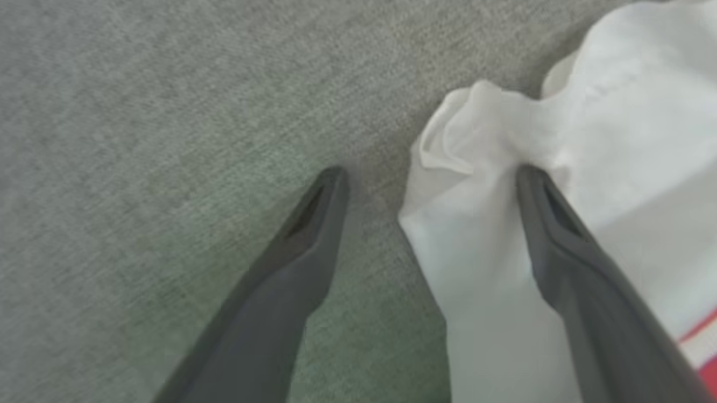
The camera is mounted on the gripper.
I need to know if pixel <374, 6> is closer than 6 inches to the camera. yes
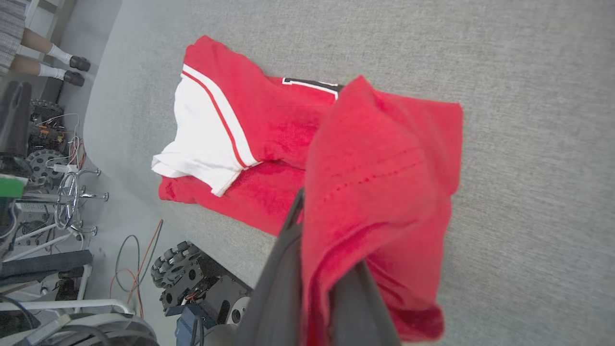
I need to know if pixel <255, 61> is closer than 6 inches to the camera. no
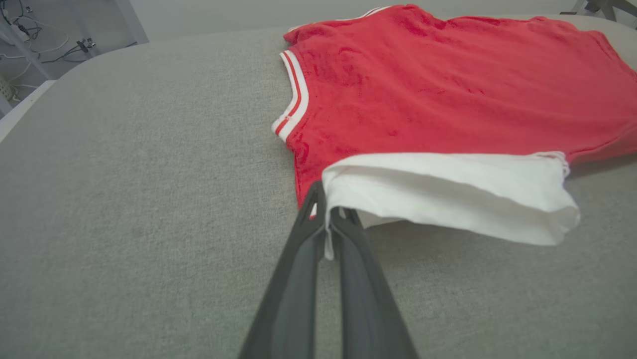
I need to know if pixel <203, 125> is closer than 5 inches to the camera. no
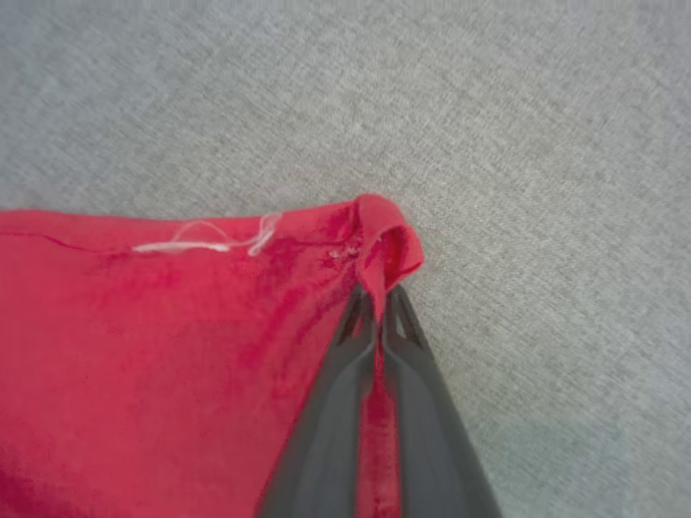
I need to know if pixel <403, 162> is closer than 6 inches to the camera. yes
